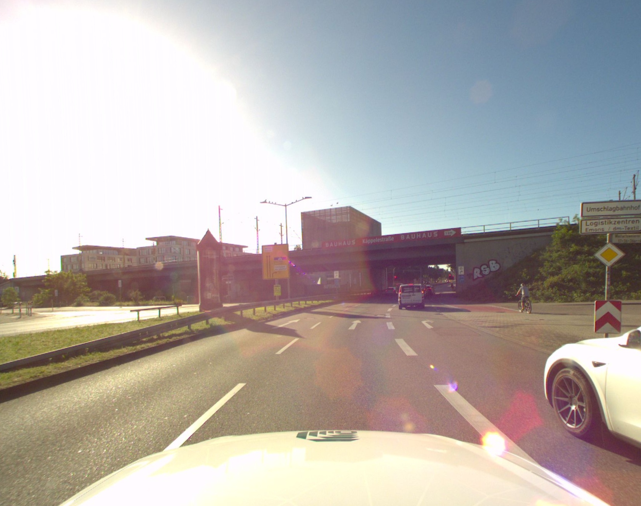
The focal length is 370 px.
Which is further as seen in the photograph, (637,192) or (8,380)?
(637,192)

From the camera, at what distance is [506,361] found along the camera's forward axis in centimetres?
788

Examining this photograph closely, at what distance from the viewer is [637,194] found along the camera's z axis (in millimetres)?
49721

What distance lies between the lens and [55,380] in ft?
20.2

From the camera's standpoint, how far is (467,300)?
36518 mm

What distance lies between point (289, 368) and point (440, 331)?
824 cm

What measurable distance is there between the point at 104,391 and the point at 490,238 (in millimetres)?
40683

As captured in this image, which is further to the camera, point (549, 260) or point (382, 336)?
point (549, 260)

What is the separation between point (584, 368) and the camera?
11.6 feet

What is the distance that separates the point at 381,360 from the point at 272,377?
2818mm

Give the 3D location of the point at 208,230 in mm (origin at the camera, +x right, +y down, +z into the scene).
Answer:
(-7398, -1438, 24776)

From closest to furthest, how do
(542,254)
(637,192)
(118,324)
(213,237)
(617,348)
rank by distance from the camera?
1. (617,348)
2. (118,324)
3. (213,237)
4. (542,254)
5. (637,192)

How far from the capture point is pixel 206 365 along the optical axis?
25.3ft

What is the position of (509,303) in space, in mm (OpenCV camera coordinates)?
(15357, 4091, 29960)

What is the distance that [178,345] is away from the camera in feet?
34.7

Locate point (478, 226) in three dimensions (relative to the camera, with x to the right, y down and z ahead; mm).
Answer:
(17176, -2707, 40761)

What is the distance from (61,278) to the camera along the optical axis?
63706 mm

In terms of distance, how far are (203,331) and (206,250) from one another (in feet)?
38.0

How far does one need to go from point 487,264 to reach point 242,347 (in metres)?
36.2

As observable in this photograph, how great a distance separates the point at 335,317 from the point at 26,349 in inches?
594

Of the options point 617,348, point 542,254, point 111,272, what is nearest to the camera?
point 617,348

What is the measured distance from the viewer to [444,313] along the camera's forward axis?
23.4 metres

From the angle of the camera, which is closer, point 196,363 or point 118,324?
point 196,363
